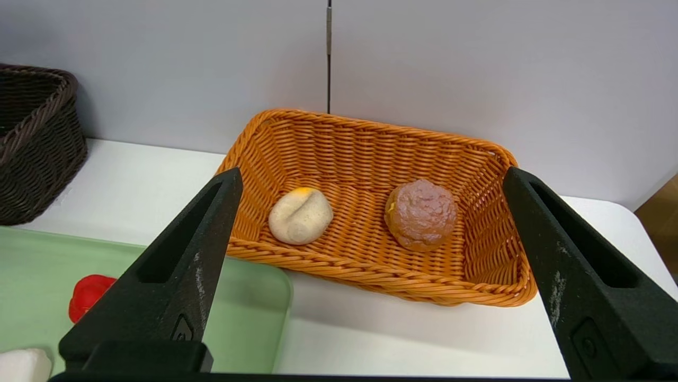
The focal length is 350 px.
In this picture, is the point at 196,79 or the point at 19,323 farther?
the point at 196,79

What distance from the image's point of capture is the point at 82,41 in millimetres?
383

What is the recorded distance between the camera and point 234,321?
0.33 meters

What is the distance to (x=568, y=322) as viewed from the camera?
0.09 metres

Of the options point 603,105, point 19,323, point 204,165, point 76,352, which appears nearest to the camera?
point 76,352

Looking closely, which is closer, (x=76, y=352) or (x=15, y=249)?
(x=76, y=352)

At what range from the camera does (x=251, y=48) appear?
0.36 metres

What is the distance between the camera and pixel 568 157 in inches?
16.14

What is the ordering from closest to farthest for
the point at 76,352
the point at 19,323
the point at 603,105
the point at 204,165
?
the point at 76,352 → the point at 19,323 → the point at 603,105 → the point at 204,165

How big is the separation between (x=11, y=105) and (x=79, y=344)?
21.86 inches

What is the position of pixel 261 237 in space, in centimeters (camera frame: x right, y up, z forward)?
(-8.7, -4.6, 37.7)

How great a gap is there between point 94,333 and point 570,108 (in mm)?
434

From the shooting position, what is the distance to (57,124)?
390 millimetres

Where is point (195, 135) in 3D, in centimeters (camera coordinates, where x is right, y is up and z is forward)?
(-19.8, 8.1, 46.5)

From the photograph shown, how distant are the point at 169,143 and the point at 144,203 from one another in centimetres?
10.1

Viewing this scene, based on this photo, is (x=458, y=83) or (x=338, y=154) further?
(x=338, y=154)

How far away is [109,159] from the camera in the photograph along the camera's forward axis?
469 mm

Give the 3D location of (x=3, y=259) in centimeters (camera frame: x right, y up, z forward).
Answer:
(-35.8, -6.7, 36.3)

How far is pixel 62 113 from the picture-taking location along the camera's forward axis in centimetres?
39.3

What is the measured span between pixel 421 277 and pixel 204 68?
0.32 m

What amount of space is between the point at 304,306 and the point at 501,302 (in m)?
0.18

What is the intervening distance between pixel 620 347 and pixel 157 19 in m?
0.43

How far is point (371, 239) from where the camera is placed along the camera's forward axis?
383 mm
